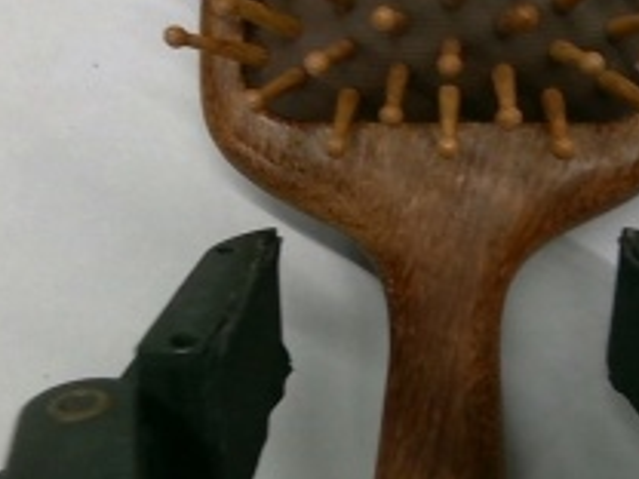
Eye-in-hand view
Question: Please give distance of point <173, 434> from point <96, 176>. Give it in m.
Answer: It's about 0.07 metres.

Question: Point <502, 274> vs point <78, 62>, which is nearer the lens?
Answer: It looks like point <502, 274> is nearer.

Question: What's the distance between point <609, 216> and point <142, 311>? Give it in m.
Answer: roughly 0.08 metres

Question: Which is further off, point <173, 434> or point <609, 216>?
Answer: I'd go with point <609, 216>.

Question: Find the distance between point <96, 176> and the camera. Give it in m.
Answer: Somewhere near 0.13 metres.

Question: How far off is point <90, 256> from whoever took this picture? Give it in m.
Answer: 0.13 metres from the camera.

Question: how far away is point <142, 311> from the camera in this shot
Give it in m.
Answer: Close to 0.12 metres.

